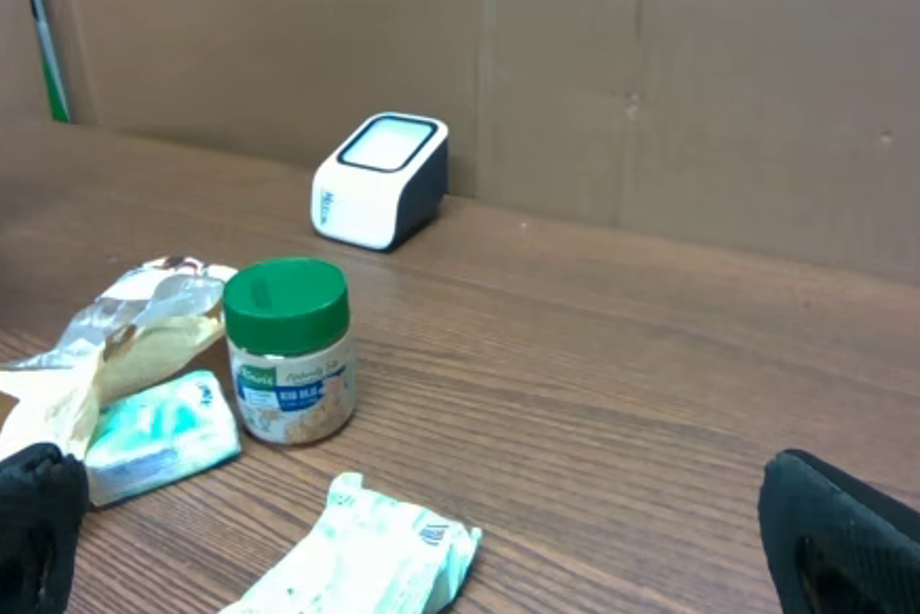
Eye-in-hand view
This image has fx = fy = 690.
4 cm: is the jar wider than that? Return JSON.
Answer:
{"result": true}
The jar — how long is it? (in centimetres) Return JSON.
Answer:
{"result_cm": 9.8}
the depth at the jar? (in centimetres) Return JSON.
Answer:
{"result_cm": 33.9}
